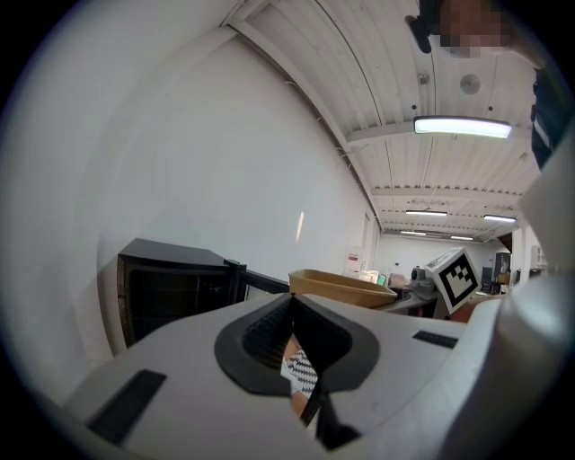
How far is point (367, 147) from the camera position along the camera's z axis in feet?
6.088

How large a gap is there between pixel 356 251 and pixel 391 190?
1.931 m

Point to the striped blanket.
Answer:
(302, 368)

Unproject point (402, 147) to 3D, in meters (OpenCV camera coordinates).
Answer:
(1.800, -1.280, 1.577)

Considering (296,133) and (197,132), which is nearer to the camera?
(197,132)

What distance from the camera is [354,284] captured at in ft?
0.830

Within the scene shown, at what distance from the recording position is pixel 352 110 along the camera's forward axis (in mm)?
1298

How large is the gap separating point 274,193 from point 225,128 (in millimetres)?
567

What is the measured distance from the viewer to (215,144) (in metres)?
0.656

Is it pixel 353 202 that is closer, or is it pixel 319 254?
pixel 319 254

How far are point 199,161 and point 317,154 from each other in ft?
4.213

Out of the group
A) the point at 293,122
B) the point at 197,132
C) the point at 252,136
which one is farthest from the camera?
the point at 293,122

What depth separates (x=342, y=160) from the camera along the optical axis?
2.054 meters

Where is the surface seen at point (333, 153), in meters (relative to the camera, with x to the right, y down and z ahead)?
(0.652, -1.105, 1.784)

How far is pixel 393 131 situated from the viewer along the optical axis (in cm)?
123.9

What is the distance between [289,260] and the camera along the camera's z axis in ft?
4.027

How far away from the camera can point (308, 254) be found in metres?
1.461

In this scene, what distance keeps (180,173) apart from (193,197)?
0.458 feet
